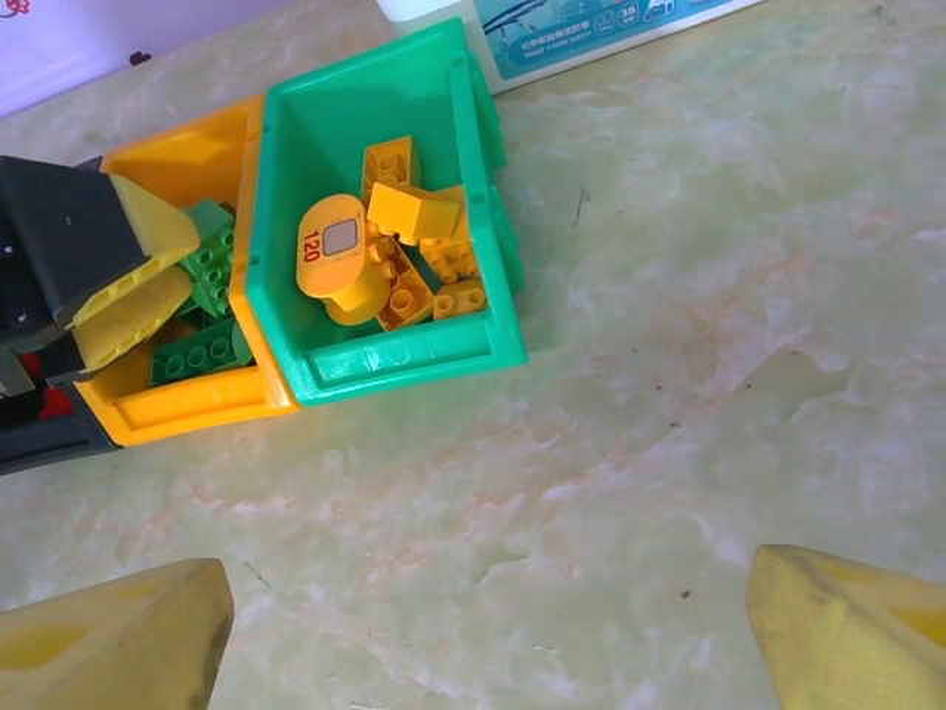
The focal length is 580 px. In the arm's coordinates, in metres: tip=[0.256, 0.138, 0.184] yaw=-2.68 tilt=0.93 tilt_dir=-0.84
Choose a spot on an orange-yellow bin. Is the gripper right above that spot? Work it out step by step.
Orange-yellow bin: pixel (192, 148)
Going straight down, the gripper lands at: (628, 609)
Error right in the image ≈ -0.220 m
Error up in the image ≈ 0.263 m
Image right, in the arm's axes = (cos(yaw), sin(yaw)) = (cos(-2.68), sin(-2.68)) = (-0.895, -0.445)
Image up, in the arm's axes = (-sin(yaw), cos(yaw)) = (0.445, -0.895)
Move = error right × image right + error up × image up = -0.220 × (-0.895, -0.445) + 0.263 × (0.445, -0.895) = (0.314, -0.137) m
Goal = tip + move = (0.256, 0.138) + (0.314, -0.137) = (0.570, 0.001) m
Length of the move = √(0.314² + (-0.137)²) = 0.343 m
Lined up (within 0.02 m)? 0.343 ≥ 0.02, so no
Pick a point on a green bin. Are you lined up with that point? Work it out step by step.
Green bin: pixel (399, 370)
Going straight down, the gripper lands at: (628, 609)
Error right in the image ≈ -0.091 m
Error up in the image ≈ 0.108 m
Image right, in the arm's axes = (cos(yaw), sin(yaw)) = (cos(-2.68), sin(-2.68)) = (-0.895, -0.445)
Image up, in the arm's axes = (-sin(yaw), cos(yaw)) = (0.445, -0.895)
Move = error right × image right + error up × image up = -0.091 × (-0.895, -0.445) + 0.108 × (0.445, -0.895) = (0.130, -0.056) m
Goal = tip + move = (0.256, 0.138) + (0.130, -0.056) = (0.386, 0.082) m
Length of the move = √(0.130² + (-0.056)²) = 0.142 m
Lined up (within 0.02 m)? 0.142 ≥ 0.02, so no
